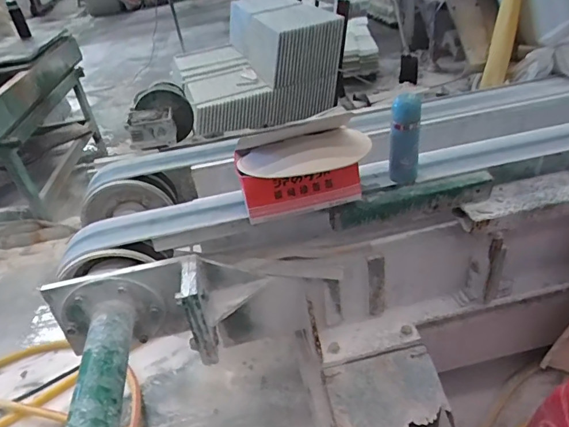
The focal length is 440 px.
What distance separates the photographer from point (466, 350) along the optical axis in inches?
54.01

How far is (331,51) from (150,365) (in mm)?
1656

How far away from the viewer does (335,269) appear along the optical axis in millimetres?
1057

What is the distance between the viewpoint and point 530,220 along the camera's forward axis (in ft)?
3.431

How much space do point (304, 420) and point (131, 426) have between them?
55.2 centimetres

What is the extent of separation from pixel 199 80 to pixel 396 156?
6.137 feet

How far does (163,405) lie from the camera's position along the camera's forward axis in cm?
151.6

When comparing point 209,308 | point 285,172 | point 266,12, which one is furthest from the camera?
point 266,12

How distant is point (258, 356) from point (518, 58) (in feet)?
4.653

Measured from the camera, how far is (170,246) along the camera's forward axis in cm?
99.5

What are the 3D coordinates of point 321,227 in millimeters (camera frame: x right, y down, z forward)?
(96, 36, 1129)

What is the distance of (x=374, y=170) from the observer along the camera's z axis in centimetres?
110.5

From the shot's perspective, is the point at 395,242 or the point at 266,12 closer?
the point at 395,242

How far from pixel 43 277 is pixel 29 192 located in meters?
0.446

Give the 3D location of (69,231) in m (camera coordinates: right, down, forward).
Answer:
(-1.129, 0.092, 2.318)

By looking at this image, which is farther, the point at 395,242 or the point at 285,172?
the point at 395,242

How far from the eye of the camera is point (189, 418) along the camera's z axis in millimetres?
1452

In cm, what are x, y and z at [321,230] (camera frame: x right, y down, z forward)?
(9.6, 4.4, 113.3)

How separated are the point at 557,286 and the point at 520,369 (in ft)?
1.160

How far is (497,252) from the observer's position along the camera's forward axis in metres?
1.060

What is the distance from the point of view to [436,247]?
3.552 ft

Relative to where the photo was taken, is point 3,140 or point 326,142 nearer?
point 326,142

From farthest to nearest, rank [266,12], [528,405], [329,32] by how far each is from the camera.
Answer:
[266,12] > [329,32] > [528,405]
